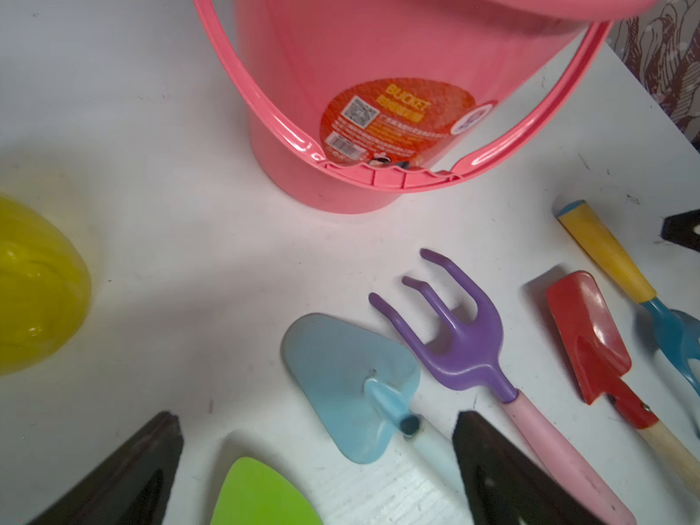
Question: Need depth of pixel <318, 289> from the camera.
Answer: Pixel <318, 289> sits about 224 mm away.

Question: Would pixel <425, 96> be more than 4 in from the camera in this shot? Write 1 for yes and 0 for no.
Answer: 1

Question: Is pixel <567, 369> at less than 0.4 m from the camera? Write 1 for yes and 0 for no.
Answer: 1

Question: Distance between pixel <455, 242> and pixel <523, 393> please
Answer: My estimate is 124 mm.

